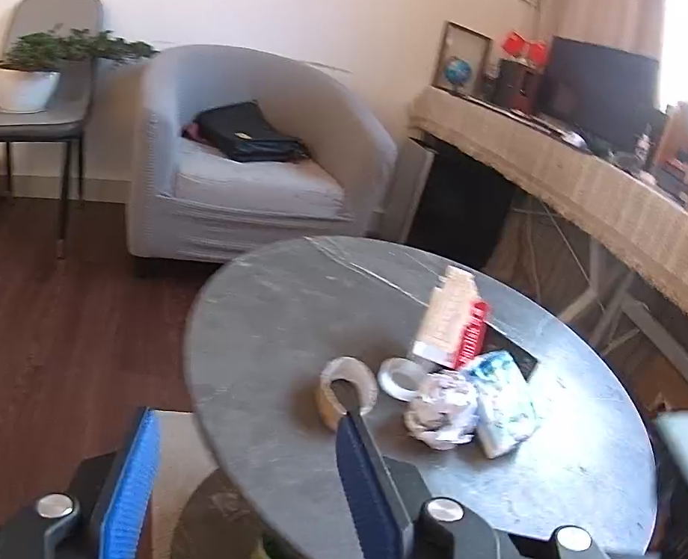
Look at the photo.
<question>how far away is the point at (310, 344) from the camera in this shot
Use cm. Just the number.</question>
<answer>38.2</answer>
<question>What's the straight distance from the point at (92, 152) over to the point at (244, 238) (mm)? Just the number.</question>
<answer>820</answer>
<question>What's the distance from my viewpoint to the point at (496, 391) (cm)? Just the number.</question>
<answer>34.0</answer>
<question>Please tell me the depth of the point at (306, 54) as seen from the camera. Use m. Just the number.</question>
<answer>1.626</answer>
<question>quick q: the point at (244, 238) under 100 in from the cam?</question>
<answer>yes</answer>
